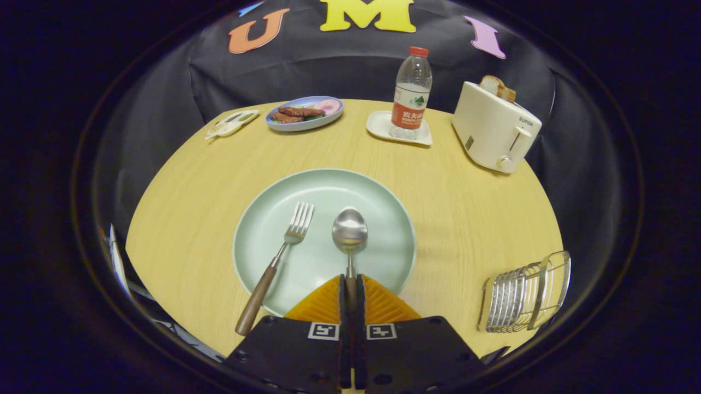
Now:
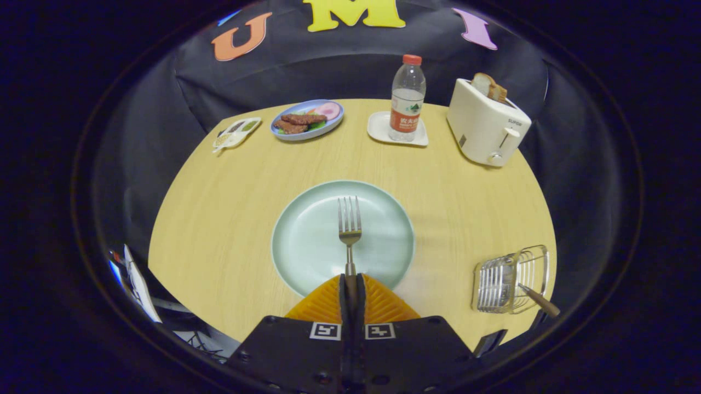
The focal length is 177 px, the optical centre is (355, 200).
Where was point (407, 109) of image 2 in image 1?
[411, 101]
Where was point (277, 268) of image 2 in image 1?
[238, 265]
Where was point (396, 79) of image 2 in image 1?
[400, 71]
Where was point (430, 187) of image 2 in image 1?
[433, 187]
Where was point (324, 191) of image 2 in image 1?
[309, 181]
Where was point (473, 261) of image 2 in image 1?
[483, 274]
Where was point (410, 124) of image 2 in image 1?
[413, 119]
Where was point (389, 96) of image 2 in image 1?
[393, 101]
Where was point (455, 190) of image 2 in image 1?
[462, 193]
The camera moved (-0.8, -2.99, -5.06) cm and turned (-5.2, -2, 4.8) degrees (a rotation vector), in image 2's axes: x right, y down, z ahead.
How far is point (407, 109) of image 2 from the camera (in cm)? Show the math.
In image 1: (411, 101)
Lens distortion: too large to triangulate
Depth ≈ 28.1 cm
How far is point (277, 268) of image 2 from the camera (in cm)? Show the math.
In image 1: (238, 265)
Lens distortion: too large to triangulate
Depth ≈ 21.4 cm
